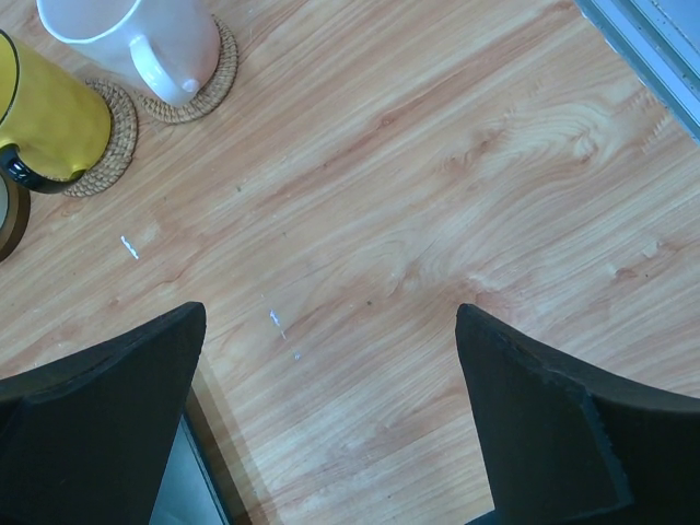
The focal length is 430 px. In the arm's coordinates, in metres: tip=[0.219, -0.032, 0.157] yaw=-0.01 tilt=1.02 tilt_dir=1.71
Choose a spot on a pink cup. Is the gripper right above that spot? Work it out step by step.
Pink cup: at (153, 38)
Spot straight below the gripper: (389, 315)
Gap right in the picture ≈ -0.137 m
Gap up in the picture ≈ 0.175 m
Picture right, in the arm's axes = (cos(yaw), sin(yaw)) = (cos(-0.01), sin(-0.01)) = (1.000, -0.010)
Picture up, in the arm's axes = (-sin(yaw), cos(yaw)) = (0.010, 1.000)
Move = gap right · picture right + gap up · picture up = -0.137 · (1.000, -0.010) + 0.175 · (0.010, 1.000) = (-0.135, 0.176) m
Goal = tip + move = (0.219, -0.032) + (-0.135, 0.176) = (0.084, 0.144) m
Length of the move = √((-0.135)² + 0.176²) = 0.222 m
Lined up (within 0.02 m)? 0.222 ≥ 0.02, so no
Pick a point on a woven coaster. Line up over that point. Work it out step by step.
Woven coaster: at (214, 83)
Spot straight below the gripper: (389, 315)
Gap right in the picture ≈ -0.137 m
Gap up in the picture ≈ 0.184 m
Picture right, in the arm's axes = (cos(yaw), sin(yaw)) = (cos(-0.01), sin(-0.01)) = (1.000, -0.010)
Picture up, in the arm's axes = (-sin(yaw), cos(yaw)) = (0.010, 1.000)
Move = gap right · picture right + gap up · picture up = -0.137 · (1.000, -0.010) + 0.184 · (0.010, 1.000) = (-0.135, 0.185) m
Goal = tip + move = (0.219, -0.032) + (-0.135, 0.185) = (0.084, 0.153) m
Length of the move = √((-0.135)² + 0.185²) = 0.229 m
Lined up before the move (within 0.02 m)? 0.229 ≥ 0.02, so no
